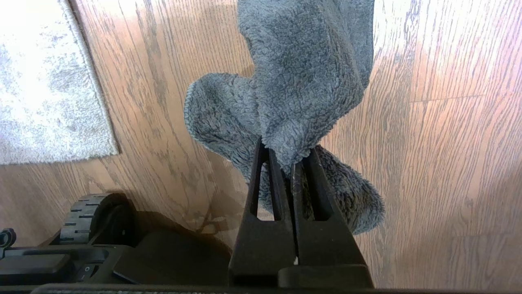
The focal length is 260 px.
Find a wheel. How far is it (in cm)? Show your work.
Position in the image: (86, 219)
Edges: (76, 202), (100, 228)
Span in the image = sqrt((100 - 76)^2 + (228 - 202)^2) = 35 px
True span: about 6.2 cm
Distance from the camera = focal length * true span / span in the image = 260 * 6.2 / 35 = 46.1 cm
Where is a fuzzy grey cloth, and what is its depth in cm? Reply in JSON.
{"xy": [55, 123], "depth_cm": 45.6}
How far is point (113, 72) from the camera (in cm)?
44.0
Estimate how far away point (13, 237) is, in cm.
38.4
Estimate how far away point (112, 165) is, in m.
0.511
